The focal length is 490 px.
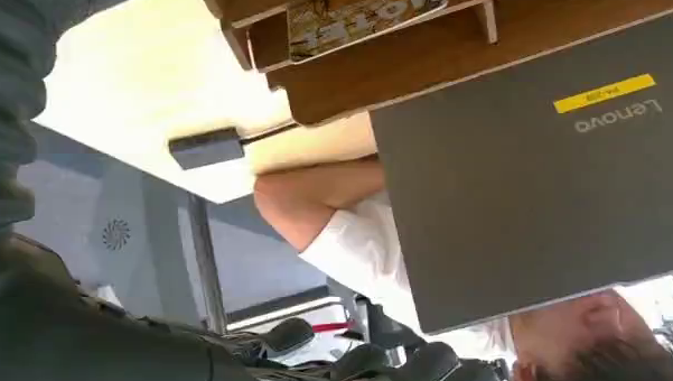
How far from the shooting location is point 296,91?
0.766ft

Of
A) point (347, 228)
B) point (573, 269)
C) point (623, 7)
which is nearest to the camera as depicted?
point (623, 7)

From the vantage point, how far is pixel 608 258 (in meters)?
0.29

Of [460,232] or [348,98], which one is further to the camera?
[460,232]

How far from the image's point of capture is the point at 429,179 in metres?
0.37

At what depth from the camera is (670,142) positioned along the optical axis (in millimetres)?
315

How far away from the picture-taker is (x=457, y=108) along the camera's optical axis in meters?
0.40

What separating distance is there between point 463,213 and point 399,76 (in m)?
0.16

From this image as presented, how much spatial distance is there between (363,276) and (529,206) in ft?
1.24

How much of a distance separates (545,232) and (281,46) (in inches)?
8.45

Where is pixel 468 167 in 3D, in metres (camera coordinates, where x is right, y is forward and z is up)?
(0.101, 0.364, 0.018)

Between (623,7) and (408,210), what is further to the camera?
(408,210)

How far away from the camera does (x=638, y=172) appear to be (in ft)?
1.03

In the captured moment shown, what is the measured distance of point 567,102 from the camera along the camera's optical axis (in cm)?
36.4

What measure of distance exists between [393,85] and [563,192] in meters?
0.17

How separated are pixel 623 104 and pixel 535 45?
18.7 cm

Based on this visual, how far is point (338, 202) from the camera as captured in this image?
2.291 feet

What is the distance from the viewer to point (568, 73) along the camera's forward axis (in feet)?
1.25

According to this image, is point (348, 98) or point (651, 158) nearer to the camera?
point (348, 98)

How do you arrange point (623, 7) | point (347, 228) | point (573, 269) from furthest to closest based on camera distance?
1. point (347, 228)
2. point (573, 269)
3. point (623, 7)

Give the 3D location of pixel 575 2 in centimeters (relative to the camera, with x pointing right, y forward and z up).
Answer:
(10.6, 20.7, 8.3)

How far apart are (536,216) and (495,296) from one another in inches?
2.51

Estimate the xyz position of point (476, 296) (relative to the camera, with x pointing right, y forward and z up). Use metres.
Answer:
(0.091, 0.309, -0.069)
